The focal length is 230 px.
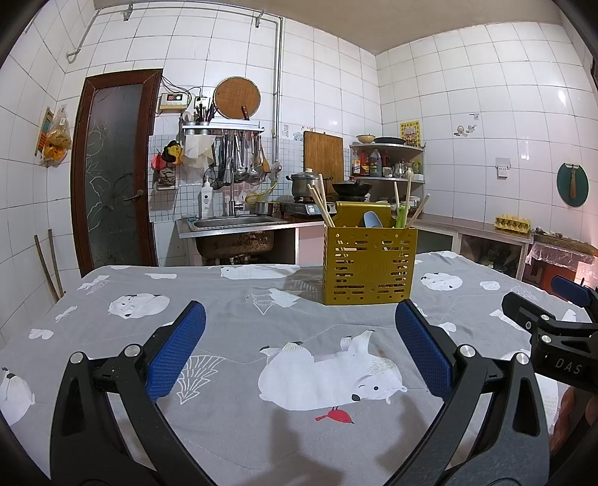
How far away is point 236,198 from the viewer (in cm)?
157.8

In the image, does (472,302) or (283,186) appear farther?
(283,186)

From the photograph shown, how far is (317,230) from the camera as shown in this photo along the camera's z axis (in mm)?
1374

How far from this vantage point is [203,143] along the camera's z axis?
128.6 centimetres

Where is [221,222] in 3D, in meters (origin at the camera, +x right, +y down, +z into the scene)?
(-0.461, -0.092, 1.317)

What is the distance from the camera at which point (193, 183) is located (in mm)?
1443

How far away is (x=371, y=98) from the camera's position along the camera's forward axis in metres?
2.17

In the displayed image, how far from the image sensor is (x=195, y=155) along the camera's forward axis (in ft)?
4.13

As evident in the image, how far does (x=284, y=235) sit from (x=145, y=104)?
1.35 meters

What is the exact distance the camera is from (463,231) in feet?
4.03

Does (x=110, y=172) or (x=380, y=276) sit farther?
(x=110, y=172)

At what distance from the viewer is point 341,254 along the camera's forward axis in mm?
353

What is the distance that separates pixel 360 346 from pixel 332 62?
2487 millimetres

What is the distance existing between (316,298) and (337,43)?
2654mm

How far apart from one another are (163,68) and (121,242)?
1295 millimetres

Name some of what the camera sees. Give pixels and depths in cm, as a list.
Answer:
- worktop (231, 310): 33.6 cm
- pale blue spoon (372, 220): 40.9 cm
- green utensil (400, 217): 39.4 cm

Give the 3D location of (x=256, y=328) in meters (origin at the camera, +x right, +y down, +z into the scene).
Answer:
(-0.057, 0.123, 0.296)

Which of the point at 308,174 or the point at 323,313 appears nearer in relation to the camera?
the point at 323,313
